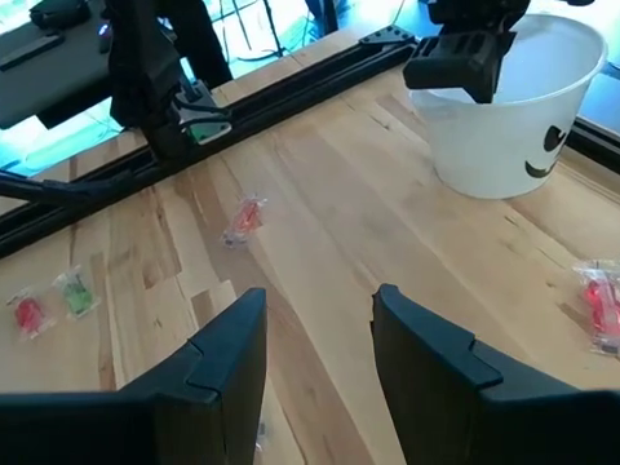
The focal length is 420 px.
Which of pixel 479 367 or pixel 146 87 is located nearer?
pixel 479 367

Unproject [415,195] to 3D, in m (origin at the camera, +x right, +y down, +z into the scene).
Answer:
(0.107, -0.038, 0.439)

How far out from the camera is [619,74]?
185.4cm

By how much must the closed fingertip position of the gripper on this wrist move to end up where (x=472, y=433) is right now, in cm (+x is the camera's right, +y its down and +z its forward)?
(1.9, 1.0, -4.9)

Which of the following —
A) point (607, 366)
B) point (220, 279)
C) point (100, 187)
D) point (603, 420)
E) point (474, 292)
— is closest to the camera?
point (603, 420)

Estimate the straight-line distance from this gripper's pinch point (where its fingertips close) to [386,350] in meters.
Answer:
0.022

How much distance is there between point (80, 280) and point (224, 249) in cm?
17.8

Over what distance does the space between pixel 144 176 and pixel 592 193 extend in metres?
0.507

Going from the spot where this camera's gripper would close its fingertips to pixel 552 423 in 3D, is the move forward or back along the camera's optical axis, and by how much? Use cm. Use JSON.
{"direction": "back", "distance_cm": 6.4}

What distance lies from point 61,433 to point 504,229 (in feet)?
1.324

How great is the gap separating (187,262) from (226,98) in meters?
0.330

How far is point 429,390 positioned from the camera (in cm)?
7.3

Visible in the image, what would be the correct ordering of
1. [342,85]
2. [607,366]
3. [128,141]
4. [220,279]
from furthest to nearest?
[128,141], [342,85], [220,279], [607,366]

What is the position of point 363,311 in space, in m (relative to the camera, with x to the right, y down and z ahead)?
(0.045, 0.068, 0.363)

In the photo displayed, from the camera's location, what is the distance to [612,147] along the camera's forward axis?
39.7cm

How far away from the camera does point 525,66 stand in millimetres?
415

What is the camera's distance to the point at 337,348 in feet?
1.136

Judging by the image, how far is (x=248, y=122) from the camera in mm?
579

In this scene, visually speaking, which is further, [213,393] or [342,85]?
[342,85]

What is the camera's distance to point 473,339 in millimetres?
77

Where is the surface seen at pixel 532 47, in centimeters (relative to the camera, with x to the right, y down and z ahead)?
(20.7, -17.3, 40.1)

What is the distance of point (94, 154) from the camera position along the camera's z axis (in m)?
0.663

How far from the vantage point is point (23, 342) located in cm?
42.6

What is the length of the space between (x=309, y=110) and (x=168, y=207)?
23.7 cm

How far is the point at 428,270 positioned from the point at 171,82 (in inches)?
14.22

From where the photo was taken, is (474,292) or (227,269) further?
(227,269)

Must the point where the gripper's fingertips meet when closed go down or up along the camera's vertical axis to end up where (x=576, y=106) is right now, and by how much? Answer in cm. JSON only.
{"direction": "up", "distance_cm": 11.8}
